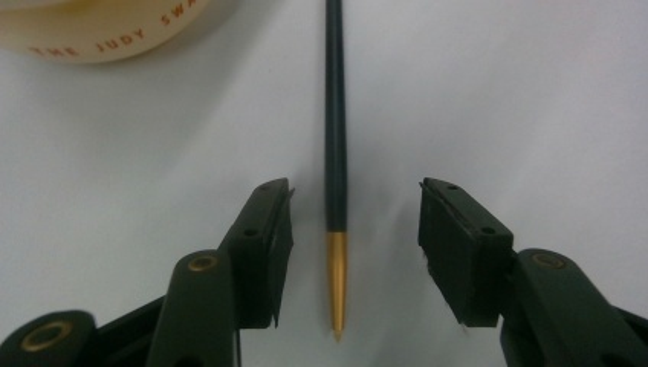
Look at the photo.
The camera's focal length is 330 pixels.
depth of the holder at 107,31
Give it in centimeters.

9.2 cm.

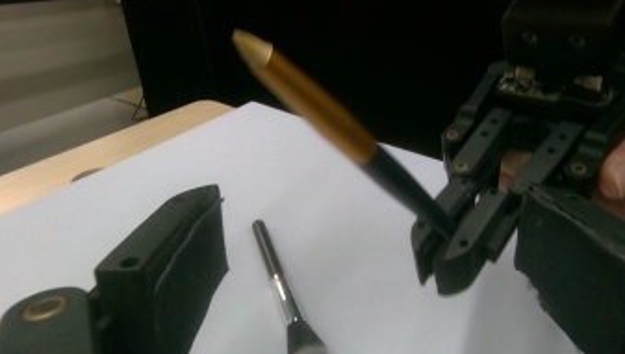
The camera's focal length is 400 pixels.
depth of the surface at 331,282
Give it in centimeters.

32.0 cm.

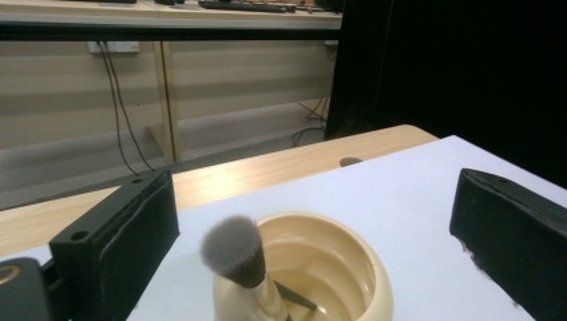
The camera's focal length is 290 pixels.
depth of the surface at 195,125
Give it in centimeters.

166.1 cm.

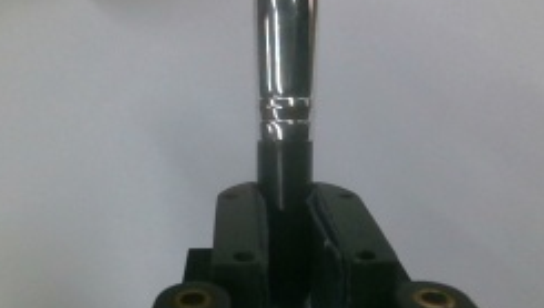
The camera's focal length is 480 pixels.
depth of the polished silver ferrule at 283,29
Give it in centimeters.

8.7 cm.

